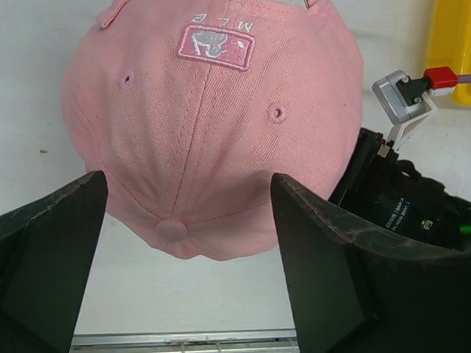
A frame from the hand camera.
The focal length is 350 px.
The shallow yellow tray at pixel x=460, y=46 lies roughly 374 millimeters from the fingertips.
